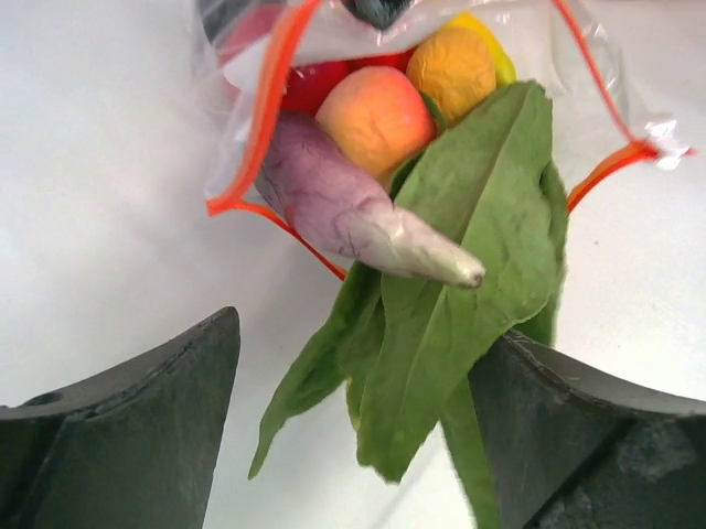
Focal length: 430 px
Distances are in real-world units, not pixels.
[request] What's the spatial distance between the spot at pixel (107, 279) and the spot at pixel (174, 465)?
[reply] Around 19.9 centimeters.
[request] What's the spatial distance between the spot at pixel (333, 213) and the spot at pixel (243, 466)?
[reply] Around 15.3 centimeters.
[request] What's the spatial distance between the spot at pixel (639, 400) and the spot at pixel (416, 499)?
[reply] Around 16.9 centimeters.
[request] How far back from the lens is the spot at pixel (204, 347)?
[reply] 11.4 centimeters.
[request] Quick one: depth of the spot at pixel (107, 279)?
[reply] Estimated at 25.7 centimeters.
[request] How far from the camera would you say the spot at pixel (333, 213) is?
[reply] The depth is 13.6 centimeters.
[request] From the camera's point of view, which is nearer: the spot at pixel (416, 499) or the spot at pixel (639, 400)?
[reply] The spot at pixel (639, 400) is nearer the lens.
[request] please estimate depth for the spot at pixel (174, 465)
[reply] I'd say 9.5 centimeters.
